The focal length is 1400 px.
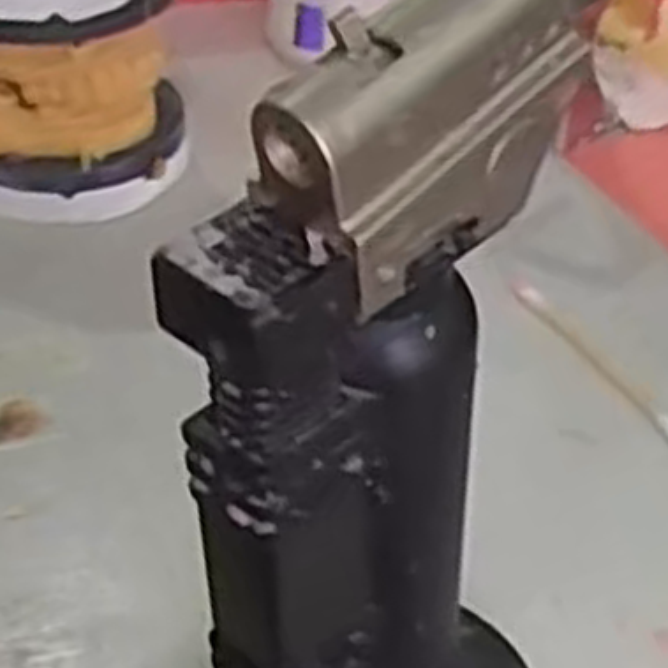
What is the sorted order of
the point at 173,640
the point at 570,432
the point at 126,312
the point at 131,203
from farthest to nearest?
the point at 131,203 > the point at 126,312 > the point at 570,432 > the point at 173,640

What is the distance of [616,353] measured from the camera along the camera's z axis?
0.35m

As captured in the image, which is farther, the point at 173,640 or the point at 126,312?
the point at 126,312

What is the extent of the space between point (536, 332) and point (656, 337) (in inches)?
1.21

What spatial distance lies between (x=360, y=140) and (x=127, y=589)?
6.12 inches

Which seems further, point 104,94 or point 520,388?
point 104,94

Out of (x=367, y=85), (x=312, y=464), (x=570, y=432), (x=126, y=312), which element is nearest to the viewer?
(x=367, y=85)

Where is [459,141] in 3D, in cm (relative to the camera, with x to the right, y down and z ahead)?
(1.6, -2.4, 17.7)

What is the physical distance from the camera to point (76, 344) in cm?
36.0

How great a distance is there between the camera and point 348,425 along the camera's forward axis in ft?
0.62

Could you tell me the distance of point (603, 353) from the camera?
35.2cm

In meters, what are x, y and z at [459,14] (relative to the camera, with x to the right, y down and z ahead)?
(0.015, -0.039, 0.176)

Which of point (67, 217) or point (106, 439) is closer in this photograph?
point (106, 439)

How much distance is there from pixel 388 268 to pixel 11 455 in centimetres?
18.0

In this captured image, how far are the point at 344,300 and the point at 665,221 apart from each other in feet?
0.85

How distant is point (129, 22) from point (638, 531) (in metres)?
0.19

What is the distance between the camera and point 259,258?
17.0 cm

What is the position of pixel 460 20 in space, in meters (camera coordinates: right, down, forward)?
(0.016, -0.039, 0.177)

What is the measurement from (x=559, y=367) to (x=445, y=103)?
18.3 cm

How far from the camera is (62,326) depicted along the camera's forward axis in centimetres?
36.7

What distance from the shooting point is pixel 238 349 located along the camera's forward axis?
0.544 ft

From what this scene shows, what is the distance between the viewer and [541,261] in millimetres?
382

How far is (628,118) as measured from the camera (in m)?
0.45
